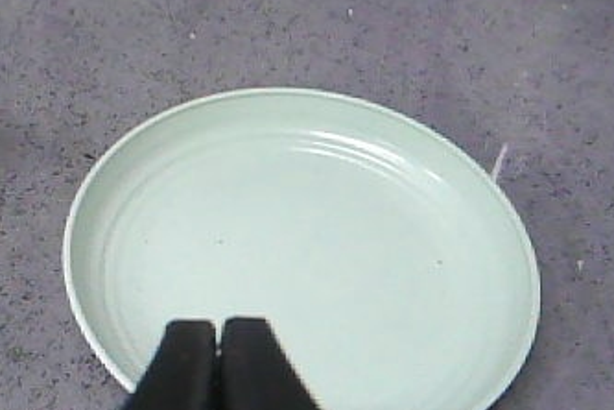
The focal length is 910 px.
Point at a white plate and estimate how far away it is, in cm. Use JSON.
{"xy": [314, 213], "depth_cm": 42.3}
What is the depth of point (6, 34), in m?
0.522
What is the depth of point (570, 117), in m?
0.496
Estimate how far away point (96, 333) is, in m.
0.351
